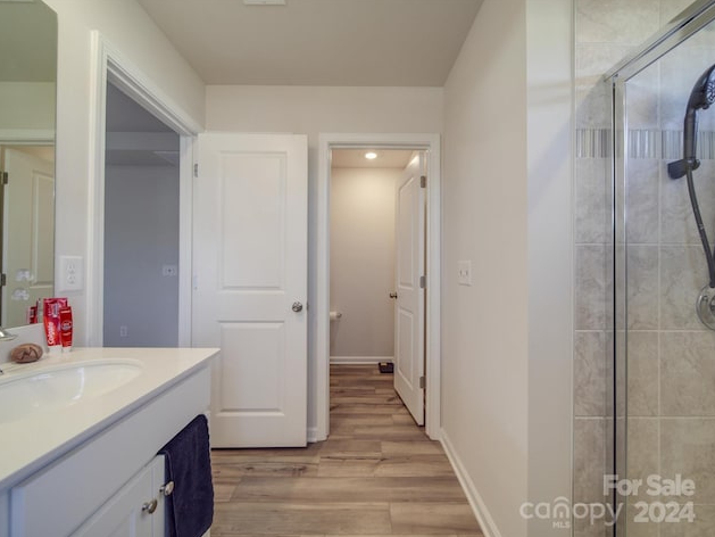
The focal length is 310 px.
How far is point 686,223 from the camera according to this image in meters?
1.05

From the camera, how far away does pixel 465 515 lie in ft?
4.67

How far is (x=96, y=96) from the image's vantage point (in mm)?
1212

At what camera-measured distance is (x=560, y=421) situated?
1.06 m

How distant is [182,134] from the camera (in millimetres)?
1970

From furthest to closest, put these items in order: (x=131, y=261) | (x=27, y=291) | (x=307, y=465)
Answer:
(x=131, y=261) > (x=307, y=465) > (x=27, y=291)

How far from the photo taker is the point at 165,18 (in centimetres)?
154

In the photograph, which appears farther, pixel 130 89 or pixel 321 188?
pixel 321 188

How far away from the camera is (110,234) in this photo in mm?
3443

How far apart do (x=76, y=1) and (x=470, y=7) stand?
63.8 inches

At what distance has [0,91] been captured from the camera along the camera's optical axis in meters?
0.93

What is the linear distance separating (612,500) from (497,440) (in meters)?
0.38

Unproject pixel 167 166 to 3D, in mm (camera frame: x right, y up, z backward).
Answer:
(-2112, 1130, -3419)

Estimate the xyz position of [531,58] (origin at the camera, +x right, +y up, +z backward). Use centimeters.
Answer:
(60, 72, -106)

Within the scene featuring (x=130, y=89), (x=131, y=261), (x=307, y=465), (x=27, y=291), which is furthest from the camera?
(x=131, y=261)

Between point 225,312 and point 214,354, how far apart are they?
3.06 ft

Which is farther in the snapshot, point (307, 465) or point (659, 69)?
point (307, 465)

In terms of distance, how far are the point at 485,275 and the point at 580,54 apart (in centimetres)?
86

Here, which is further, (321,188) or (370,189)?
(370,189)

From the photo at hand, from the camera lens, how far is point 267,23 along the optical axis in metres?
1.56

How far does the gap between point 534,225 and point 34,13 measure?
1.80 meters

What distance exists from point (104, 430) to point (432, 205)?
1.93 meters

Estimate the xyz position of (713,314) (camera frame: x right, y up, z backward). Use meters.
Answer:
(1.19, -0.15, -1.04)
